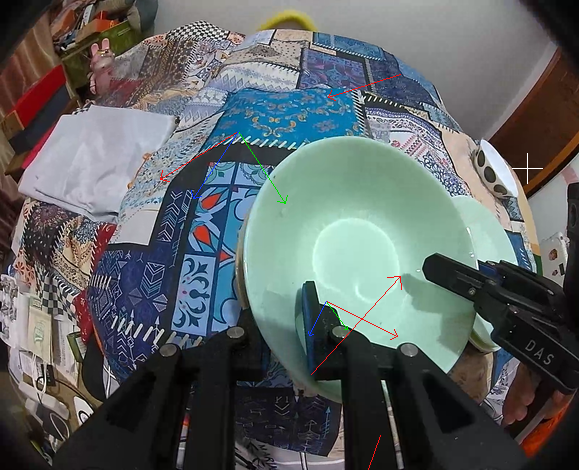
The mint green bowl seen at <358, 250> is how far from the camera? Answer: It's roughly 5.9 in from the lens.
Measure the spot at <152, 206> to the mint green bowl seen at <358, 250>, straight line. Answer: ~7.5 in
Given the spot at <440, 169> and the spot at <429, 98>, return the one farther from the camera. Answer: The spot at <429, 98> is the more distant one.
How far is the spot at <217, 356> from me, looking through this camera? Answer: It's about 2.5 in away.
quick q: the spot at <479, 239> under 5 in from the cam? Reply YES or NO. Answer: NO
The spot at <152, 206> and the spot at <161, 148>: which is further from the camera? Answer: The spot at <161, 148> is farther.
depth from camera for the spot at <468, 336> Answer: 3.7 in or so.
